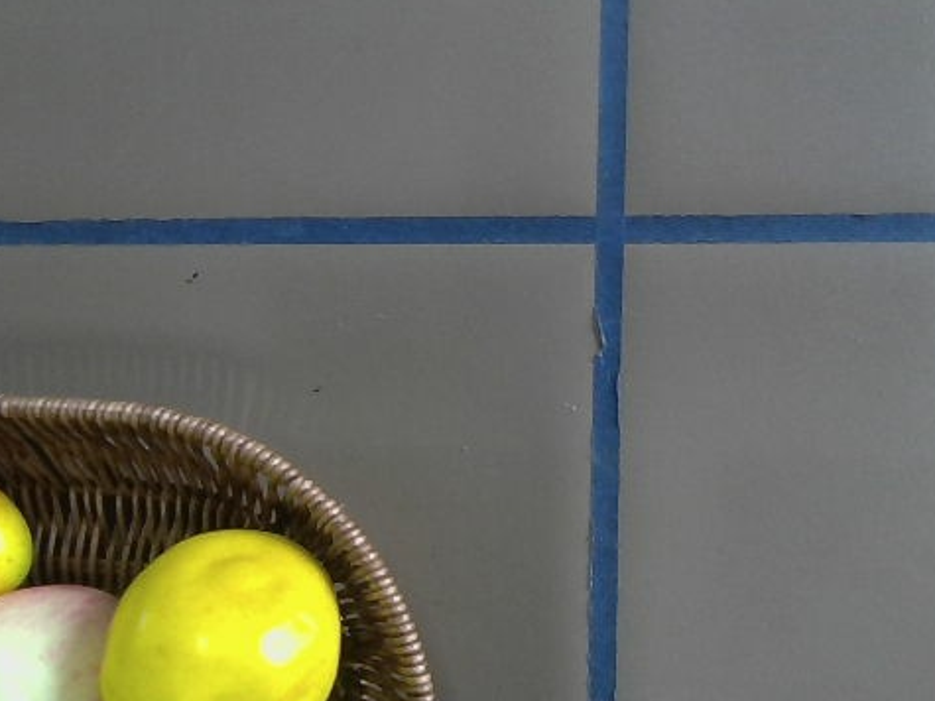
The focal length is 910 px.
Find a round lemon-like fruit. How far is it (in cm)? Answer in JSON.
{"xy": [221, 664], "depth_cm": 26.9}
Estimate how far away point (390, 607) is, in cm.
29.5
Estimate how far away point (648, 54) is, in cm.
32.7
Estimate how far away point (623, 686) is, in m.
0.332
